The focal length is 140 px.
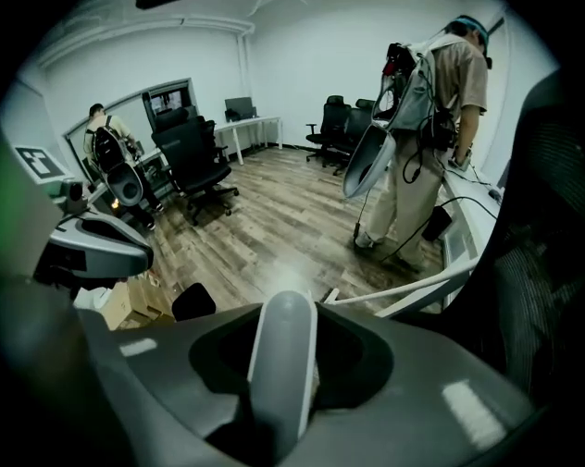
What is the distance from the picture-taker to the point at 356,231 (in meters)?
1.15

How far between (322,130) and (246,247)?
99.71 inches

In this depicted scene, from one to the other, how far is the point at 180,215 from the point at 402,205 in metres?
2.26

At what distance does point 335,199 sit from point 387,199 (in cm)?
82.4

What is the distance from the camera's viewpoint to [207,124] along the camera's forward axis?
1.48m

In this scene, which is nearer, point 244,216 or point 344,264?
point 344,264

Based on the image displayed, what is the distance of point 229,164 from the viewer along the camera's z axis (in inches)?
104.83

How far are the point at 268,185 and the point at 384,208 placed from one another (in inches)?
58.05

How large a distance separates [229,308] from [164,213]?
1814 mm

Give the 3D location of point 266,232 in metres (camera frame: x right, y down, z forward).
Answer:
(-0.240, -0.008, 1.267)

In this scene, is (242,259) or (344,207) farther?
(344,207)

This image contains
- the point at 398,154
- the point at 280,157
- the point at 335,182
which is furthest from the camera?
the point at 280,157

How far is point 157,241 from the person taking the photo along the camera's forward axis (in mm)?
1228

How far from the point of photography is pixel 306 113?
2375mm

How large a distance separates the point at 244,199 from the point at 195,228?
0.67m

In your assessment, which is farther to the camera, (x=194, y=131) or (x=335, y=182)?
(x=335, y=182)

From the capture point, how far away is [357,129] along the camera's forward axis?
6.254 feet

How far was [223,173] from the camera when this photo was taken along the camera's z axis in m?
1.24

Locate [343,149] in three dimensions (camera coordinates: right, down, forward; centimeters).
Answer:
(74.0, -121.3, 180.2)

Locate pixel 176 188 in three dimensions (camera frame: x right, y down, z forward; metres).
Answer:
(-1.141, -0.454, 1.119)

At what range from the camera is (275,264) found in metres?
1.04

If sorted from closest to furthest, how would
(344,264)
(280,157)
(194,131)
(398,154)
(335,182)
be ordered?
(398,154) < (344,264) < (194,131) < (335,182) < (280,157)

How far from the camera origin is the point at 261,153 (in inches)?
120.84
